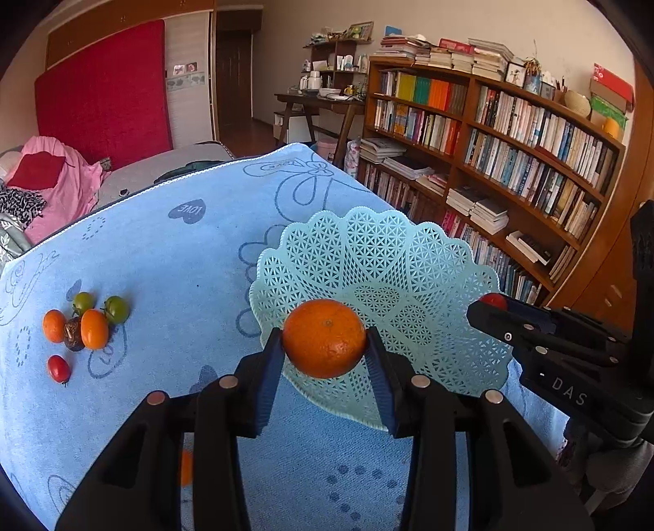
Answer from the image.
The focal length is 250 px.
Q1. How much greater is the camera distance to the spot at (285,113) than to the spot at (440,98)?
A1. roughly 129.0 centimetres

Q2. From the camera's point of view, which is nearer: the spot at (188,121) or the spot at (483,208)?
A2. the spot at (483,208)

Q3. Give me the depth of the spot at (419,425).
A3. roughly 6.2 centimetres

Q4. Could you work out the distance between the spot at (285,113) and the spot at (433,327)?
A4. roughly 289.5 centimetres

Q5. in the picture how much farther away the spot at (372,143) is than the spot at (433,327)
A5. roughly 138.4 centimetres

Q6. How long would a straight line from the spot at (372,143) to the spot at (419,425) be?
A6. roughly 183.9 centimetres

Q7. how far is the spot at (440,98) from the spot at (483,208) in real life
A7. roughly 71.5 centimetres

